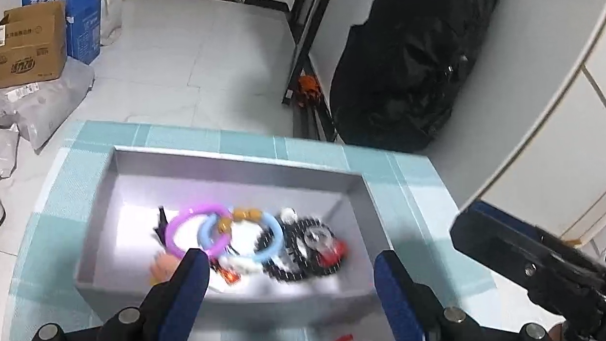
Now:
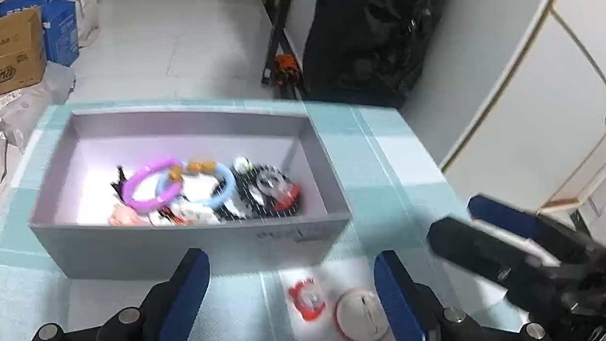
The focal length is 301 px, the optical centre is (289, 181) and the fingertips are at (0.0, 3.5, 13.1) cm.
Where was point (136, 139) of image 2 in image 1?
[180, 181]
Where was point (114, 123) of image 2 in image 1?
[158, 163]
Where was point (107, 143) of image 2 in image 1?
[149, 181]
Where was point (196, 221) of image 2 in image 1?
[244, 275]
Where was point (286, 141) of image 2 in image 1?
[335, 196]
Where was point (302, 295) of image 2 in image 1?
out of view
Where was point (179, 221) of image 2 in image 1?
[226, 274]
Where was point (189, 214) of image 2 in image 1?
[238, 268]
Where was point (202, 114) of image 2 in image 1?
[252, 164]
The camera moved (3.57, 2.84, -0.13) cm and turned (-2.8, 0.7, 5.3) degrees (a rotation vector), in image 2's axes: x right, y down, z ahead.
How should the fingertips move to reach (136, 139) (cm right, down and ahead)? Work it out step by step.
Same point in image 1: (180, 181)
Lens distortion: too large to triangulate
Estimated depth ≈ 19.9 cm
Right of the camera ≈ -11.3 cm
Down from the camera ≈ -3.1 cm
From the fingertips = (right, down, depth) - fingertips = (-11.3, -3.1, 19.9) - (0.0, 3.5, 13.1) = (-11.3, -6.6, 6.8) cm
If I closed now, would that point be between the fingertips? no
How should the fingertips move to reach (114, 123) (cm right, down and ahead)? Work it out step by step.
Same point in image 1: (158, 163)
Lens distortion: too large to triangulate
Estimated depth ≈ 18.4 cm
Right of the camera ≈ -12.4 cm
Down from the camera ≈ -4.1 cm
From the fingertips = (right, down, depth) - fingertips = (-12.4, -4.1, 18.4) - (0.0, 3.5, 13.1) = (-12.4, -7.6, 5.3) cm
If I closed now, would that point be between the fingertips? no
